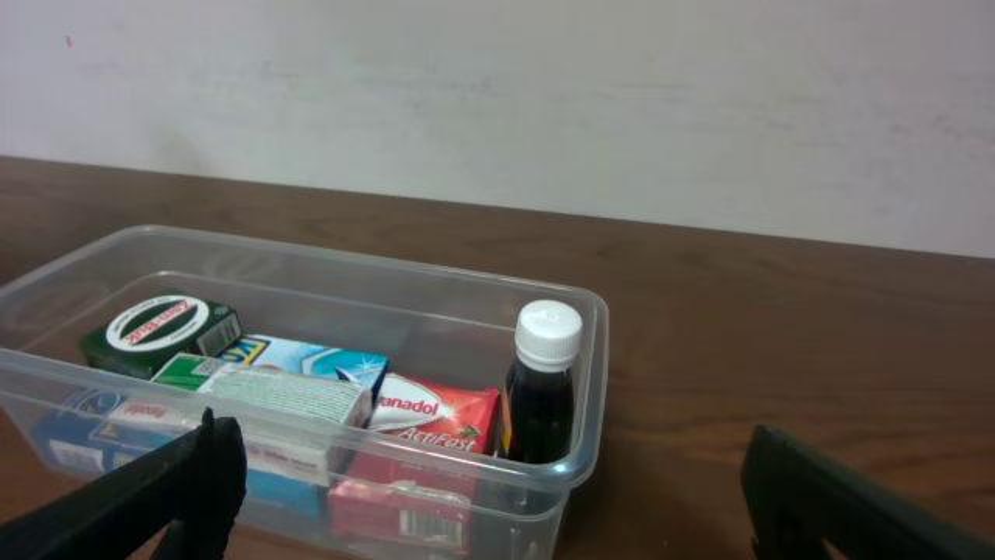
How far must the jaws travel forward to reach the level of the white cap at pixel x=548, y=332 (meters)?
0.122

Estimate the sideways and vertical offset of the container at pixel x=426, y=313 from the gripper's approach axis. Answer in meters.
0.044 left; 0.084 down

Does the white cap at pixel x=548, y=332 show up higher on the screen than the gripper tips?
yes

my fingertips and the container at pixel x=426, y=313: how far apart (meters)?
0.233

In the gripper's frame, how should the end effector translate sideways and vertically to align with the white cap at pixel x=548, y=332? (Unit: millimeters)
24 right; 44 down

